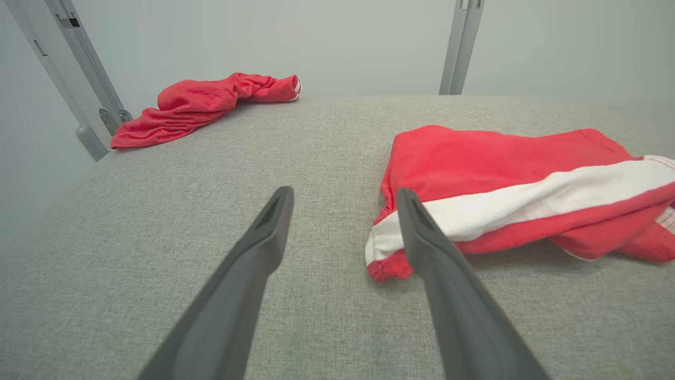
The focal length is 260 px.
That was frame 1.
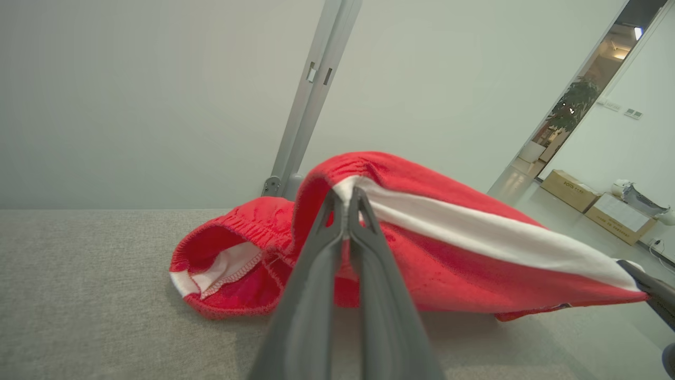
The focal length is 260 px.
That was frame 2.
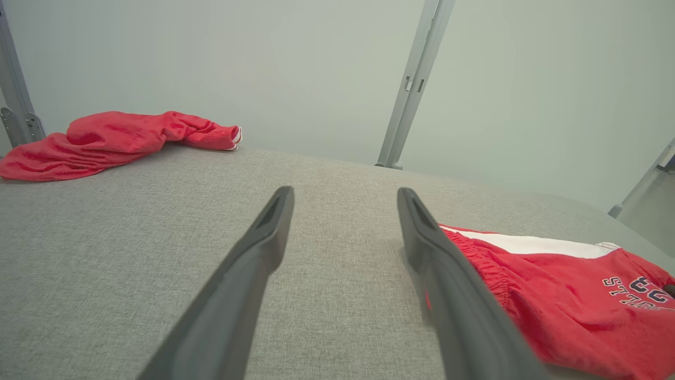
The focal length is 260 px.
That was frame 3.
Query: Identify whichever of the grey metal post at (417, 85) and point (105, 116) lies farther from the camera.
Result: grey metal post at (417, 85)
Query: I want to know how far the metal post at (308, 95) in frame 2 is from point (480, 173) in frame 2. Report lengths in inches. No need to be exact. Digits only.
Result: 32
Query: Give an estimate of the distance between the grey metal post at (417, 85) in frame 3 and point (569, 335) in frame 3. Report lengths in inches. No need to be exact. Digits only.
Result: 25
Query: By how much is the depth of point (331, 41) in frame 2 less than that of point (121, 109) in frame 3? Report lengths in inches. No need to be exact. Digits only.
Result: 7
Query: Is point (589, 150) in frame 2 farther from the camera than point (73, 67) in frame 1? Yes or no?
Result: Yes
